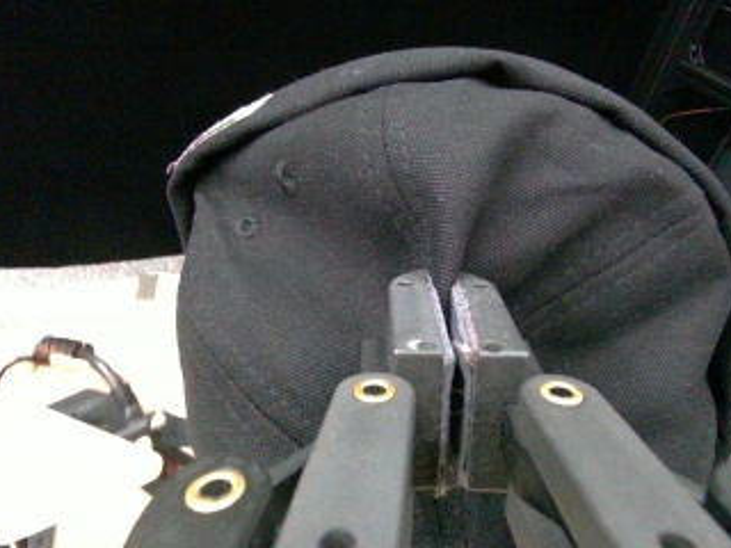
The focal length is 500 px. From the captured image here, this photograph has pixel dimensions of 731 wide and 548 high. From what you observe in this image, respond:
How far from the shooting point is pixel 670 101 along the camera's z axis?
1.340 metres

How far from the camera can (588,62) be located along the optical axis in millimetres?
1314

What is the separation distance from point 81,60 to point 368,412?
45.22 inches

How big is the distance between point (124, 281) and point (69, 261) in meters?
0.827

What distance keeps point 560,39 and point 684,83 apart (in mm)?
372

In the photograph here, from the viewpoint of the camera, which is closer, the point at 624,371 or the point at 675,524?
the point at 675,524

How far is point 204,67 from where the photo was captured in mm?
1053

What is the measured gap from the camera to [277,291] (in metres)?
0.135

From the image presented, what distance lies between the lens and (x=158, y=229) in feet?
4.194

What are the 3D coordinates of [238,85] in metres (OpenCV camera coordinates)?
(-0.276, -0.414, 1.100)

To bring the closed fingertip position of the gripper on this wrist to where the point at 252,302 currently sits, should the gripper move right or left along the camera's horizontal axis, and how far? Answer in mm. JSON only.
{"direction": "left", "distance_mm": 45}

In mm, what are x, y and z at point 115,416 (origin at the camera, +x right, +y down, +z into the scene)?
(-118, 68, 240)

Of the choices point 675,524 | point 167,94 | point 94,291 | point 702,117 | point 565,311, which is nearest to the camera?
point 675,524

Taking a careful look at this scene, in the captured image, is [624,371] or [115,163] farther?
[115,163]

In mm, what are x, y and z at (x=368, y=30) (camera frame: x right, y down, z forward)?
(9, -543, 1103)

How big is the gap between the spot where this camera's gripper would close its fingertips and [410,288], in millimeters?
12

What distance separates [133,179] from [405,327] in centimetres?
123.2

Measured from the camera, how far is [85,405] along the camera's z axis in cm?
23.5

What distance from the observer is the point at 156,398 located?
0.469m

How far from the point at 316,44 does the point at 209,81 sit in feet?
0.802

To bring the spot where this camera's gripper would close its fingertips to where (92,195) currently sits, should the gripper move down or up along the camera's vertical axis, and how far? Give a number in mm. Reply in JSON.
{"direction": "up", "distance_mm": 188}

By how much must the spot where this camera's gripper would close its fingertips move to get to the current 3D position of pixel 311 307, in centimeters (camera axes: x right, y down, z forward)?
(-2.7, 0.2, 1.6)

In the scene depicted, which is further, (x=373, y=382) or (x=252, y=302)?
(x=252, y=302)

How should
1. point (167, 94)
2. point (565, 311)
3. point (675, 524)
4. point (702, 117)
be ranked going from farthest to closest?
point (702, 117) → point (167, 94) → point (565, 311) → point (675, 524)

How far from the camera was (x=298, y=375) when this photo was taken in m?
0.121

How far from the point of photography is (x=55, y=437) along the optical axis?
0.218 metres

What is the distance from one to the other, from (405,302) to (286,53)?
111.6 centimetres
